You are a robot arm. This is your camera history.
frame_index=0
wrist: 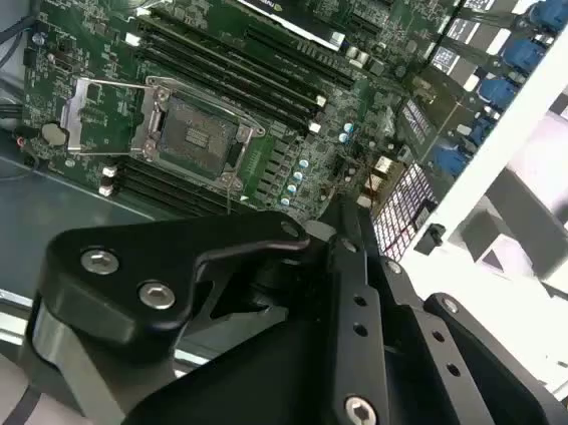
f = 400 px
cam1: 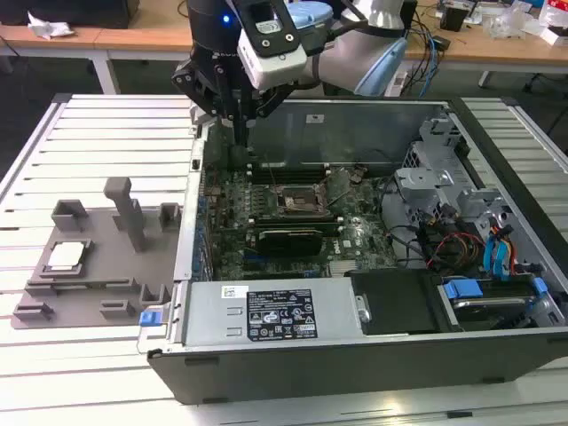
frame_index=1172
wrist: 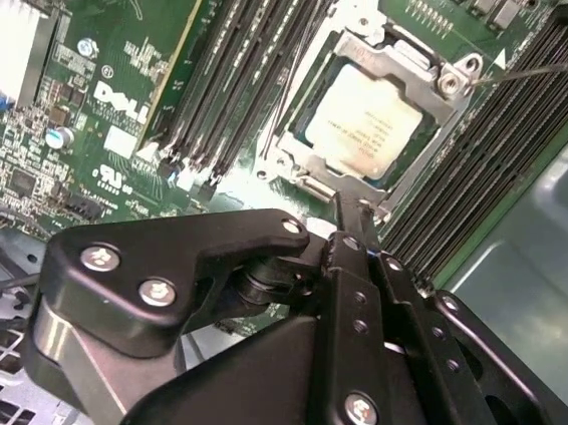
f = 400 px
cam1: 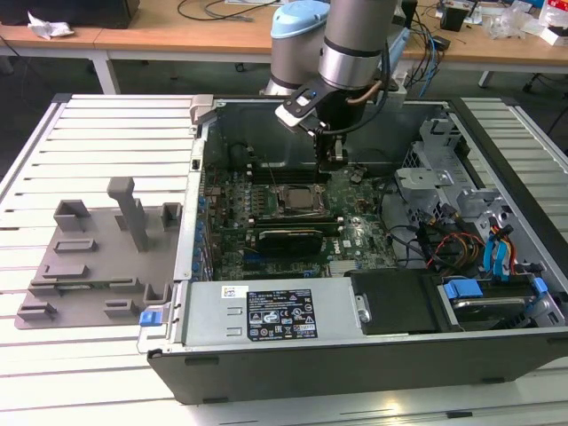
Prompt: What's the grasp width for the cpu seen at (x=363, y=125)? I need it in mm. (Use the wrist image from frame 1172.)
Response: About 45 mm, judging by the image.

